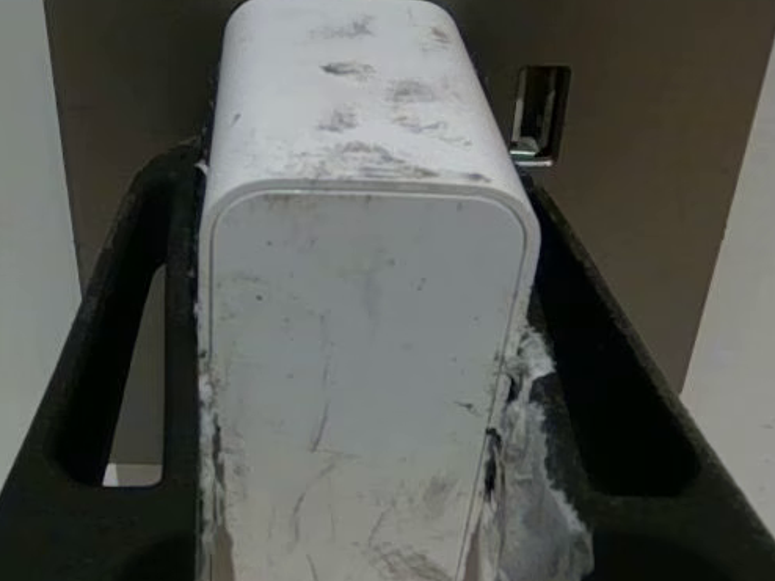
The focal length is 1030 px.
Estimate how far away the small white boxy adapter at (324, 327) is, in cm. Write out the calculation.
Physical span ≈ 3.0 cm
Opposite edges: (197, 325), (522, 331)
Span in the image = √((522 − 197)² + (331 − 325)²) = 325 px
Depth = focal length × physical span / span in the image = 1030 × 3.0 / 325 = 9.5 cm
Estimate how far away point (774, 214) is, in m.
0.14
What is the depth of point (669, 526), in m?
0.07
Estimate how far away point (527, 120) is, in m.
0.12
